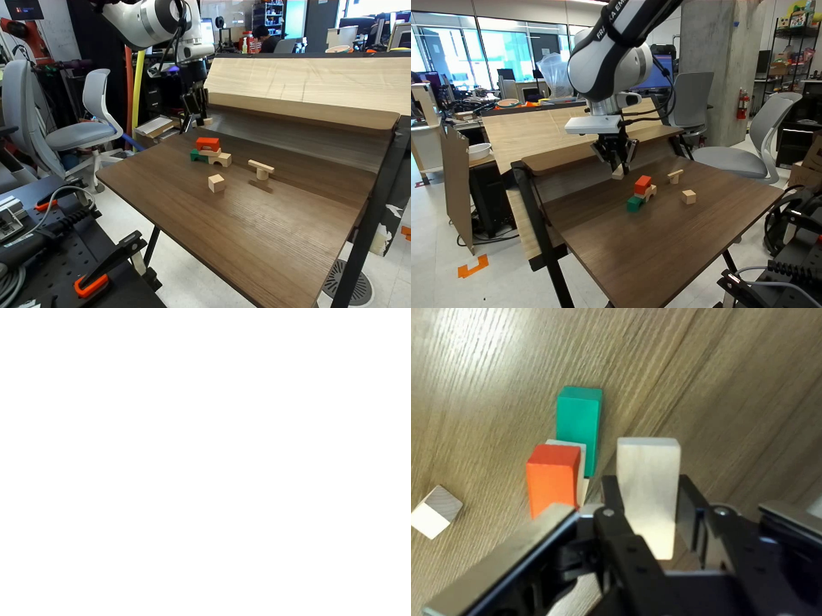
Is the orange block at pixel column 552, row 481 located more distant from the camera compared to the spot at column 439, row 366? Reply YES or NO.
NO
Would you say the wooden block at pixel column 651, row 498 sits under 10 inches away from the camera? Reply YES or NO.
YES
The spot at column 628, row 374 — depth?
9.6 inches
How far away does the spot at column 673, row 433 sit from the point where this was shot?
10.4 inches
